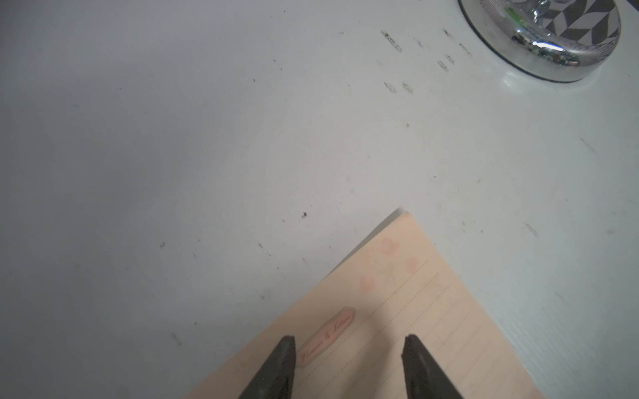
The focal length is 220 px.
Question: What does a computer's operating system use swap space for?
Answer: Extending memory onto disk

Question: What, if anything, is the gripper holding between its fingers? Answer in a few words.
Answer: Nothing, it looks empty

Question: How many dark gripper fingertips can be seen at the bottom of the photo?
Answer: Two dark fingertips can be seen at the bottom.

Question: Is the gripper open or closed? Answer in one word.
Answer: Open

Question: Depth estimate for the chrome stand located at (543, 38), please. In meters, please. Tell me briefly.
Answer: Close to 0.182 meters.

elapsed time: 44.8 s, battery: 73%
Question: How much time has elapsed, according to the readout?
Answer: The elapsed time is 44.8 s.

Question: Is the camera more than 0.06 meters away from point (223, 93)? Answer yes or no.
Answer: Yes.

